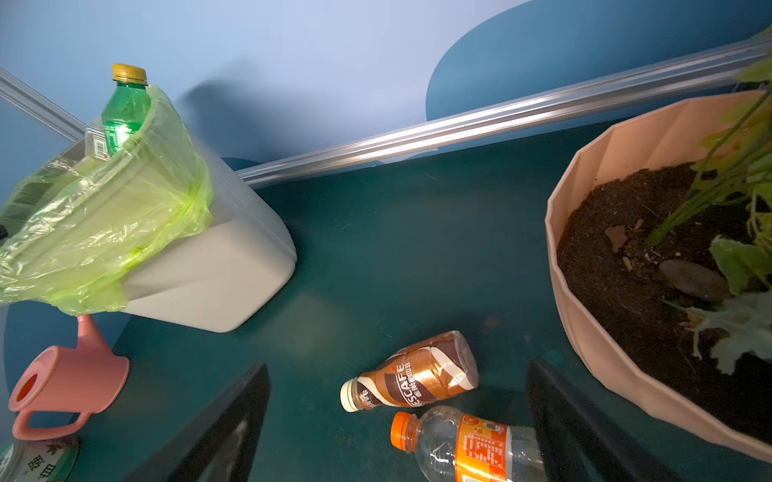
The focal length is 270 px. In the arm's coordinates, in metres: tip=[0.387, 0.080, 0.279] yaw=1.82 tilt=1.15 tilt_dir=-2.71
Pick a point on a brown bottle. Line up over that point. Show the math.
Brown bottle: pixel (411, 378)
Going straight down, the gripper lands at: (473, 418)
Offset right in the image: about -0.054 m
Offset up in the image: about 0.033 m
Image right, in the arm's axes = (cos(yaw), sin(yaw)) = (cos(1.82), sin(1.82)) = (-0.247, 0.969)
Image up, in the arm's axes = (-sin(yaw), cos(yaw)) = (-0.969, -0.247)
Move = offset right * image right + offset up * image up = -0.054 * (-0.247, 0.969) + 0.033 * (-0.969, -0.247) = (-0.019, -0.060) m
Goal = tip + move = (0.387, 0.080) + (-0.019, -0.060) = (0.368, 0.020) m
Distance to move = sqrt((-0.019)^2 + (-0.060)^2) = 0.063 m
Lined up to begin with (within 0.02 m)? 0.063 >= 0.02, so no
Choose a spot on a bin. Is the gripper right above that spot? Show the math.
Bin: pixel (217, 275)
Going straight down, the gripper lands at: (473, 418)
Offset right in the image: about -0.313 m
Offset up in the image: about 0.163 m
Image right, in the arm's axes = (cos(yaw), sin(yaw)) = (cos(1.82), sin(1.82)) = (-0.247, 0.969)
Image up, in the arm's axes = (-sin(yaw), cos(yaw)) = (-0.969, -0.247)
Move = offset right * image right + offset up * image up = -0.313 * (-0.247, 0.969) + 0.163 * (-0.969, -0.247) = (-0.081, -0.344) m
Goal = tip + move = (0.387, 0.080) + (-0.081, -0.344) = (0.306, -0.264) m
Distance to move = sqrt((-0.081)^2 + (-0.344)^2) = 0.353 m
Lined up (within 0.02 m)? 0.353 >= 0.02, so no
